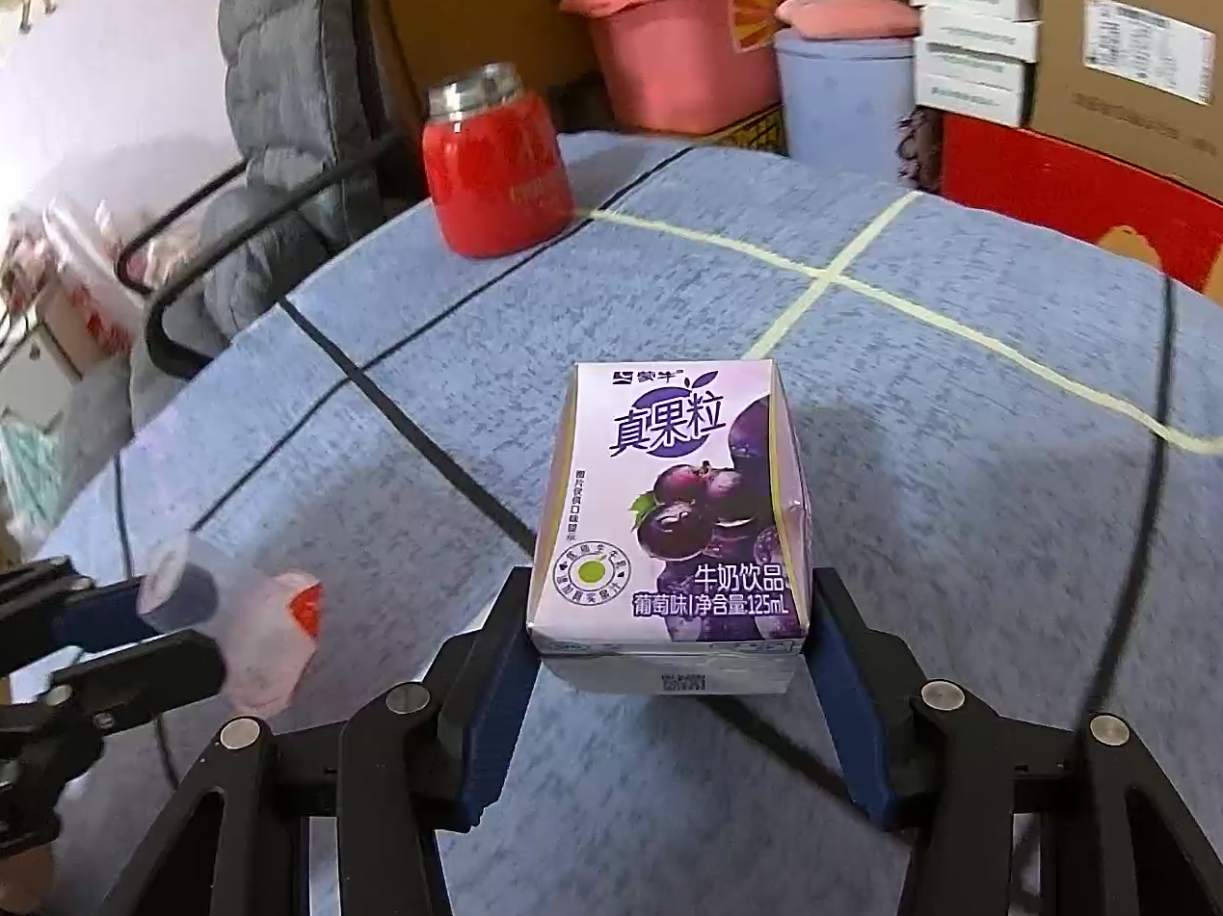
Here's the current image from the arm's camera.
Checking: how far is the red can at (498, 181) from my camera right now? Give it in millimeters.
290 millimeters
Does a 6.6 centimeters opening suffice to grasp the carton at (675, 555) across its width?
yes
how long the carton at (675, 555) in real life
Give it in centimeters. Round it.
7 centimeters
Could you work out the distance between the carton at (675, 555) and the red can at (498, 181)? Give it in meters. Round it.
0.26 meters
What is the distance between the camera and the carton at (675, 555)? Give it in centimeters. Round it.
11 centimeters
